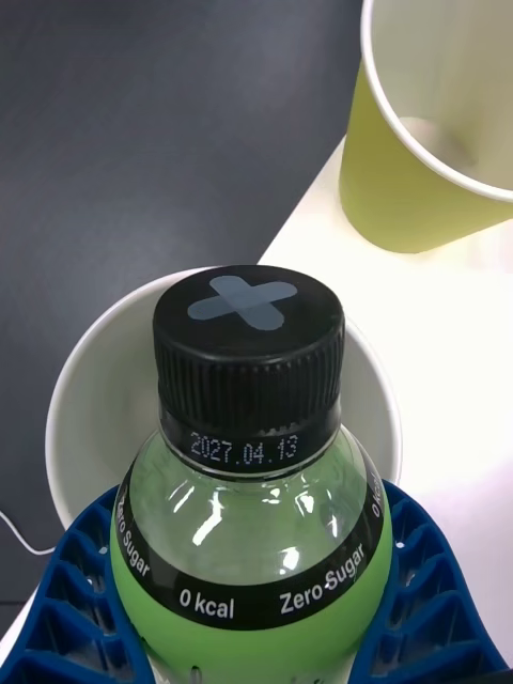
Quick one: depth of pixel (471, 470)?
a) 46 centimetres
b) 86 centimetres
a

Quick one: depth of pixel (17, 401)?
a) 201 centimetres
b) 124 centimetres
b

Quick one: depth of pixel (486, 399)?
a) 98 centimetres
b) 46 centimetres
c) 208 centimetres
b

Quick one: depth of pixel (196, 260)?
a) 86 centimetres
b) 176 centimetres
c) 123 centimetres
c

Quick one: depth of pixel (135, 29)?
a) 691 centimetres
b) 392 centimetres
c) 127 centimetres
d) 223 centimetres
c

Quick one: depth of pixel (449, 31)?
a) 20 centimetres
b) 35 centimetres
b

